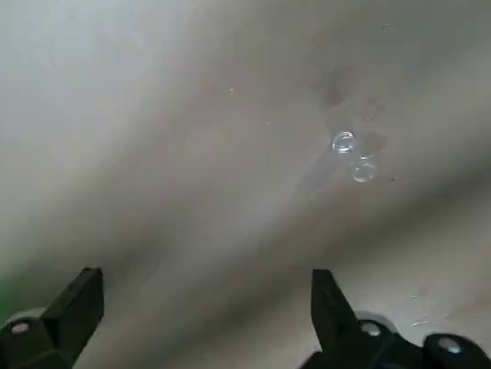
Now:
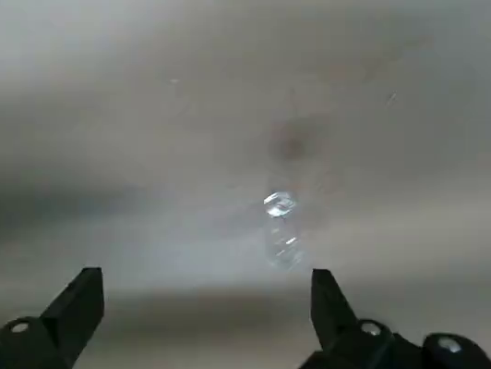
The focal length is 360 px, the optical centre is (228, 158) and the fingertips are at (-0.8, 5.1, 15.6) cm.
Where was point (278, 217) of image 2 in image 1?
[346, 152]
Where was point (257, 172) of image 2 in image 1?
[315, 128]
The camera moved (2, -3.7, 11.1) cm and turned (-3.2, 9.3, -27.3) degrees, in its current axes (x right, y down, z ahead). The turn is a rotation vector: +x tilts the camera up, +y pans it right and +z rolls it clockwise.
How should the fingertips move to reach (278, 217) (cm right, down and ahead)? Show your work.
Same point in image 1: (346, 152)
Lens distortion: small
With the camera's turn undone = (346, 152) rotated by (3.2, -9.3, 27.3) degrees = (281, 173)
Disparity in y = 173 - 217 = -44 px
Pixels from centre = 173 - 158 = 15 px
Depth = (focal length * move down - pixels from centre * move ahead) / disparity = (360 * (-3.7) - 15 * 11.1) / (-44) = (-1332 - 166.5) / (-44) = -1498.5 / (-44) = 34.1 cm
Right of the camera = (x - centre x) * depth / focal length = (278 - 228) * 34.1 / 360 = 4.7 cm
Down from the camera = (y - centre y) * depth / focal length = (217 - 158) * 34.1 / 360 = 5.6 cm
From the fingertips = (right, down, depth) - fingertips = (4.7, 5.6, 34.1) - (-0.8, 5.1, 15.6) = (5.5, 0.5, 18.5) cm
If I closed now, would that point be between the fingertips? no
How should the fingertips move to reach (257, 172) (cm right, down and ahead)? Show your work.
Same point in image 1: (315, 128)
Lens distortion: small
With the camera's turn undone = (315, 128) rotated by (3.2, -9.3, 27.3) degrees = (266, 138)
Disparity in y = 138 - 172 = -34 px
Pixels from centre = 138 - 158 = -20 px
Depth = (focal length * move down - pixels from centre * move ahead) / disparity = (360 * (-3.7) - (-20) * 11.1) / (-34) = (-1332 - (-222)) / (-34) = -1110 / (-34) = 32.6 cm
Right of the camera = (x - centre x) * depth / focal length = (257 - 228) * 32.6 / 360 = 2.6 cm
Down from the camera = (y - centre y) * depth / focal length = (172 - 158) * 32.6 / 360 = 1.3 cm
From the fingertips = (right, down, depth) - fingertips = (2.6, 1.3, 32.6) - (-0.8, 5.1, 15.6) = (3.4, -3.8, 17.0) cm
If I closed now, would that point be between the fingertips? no
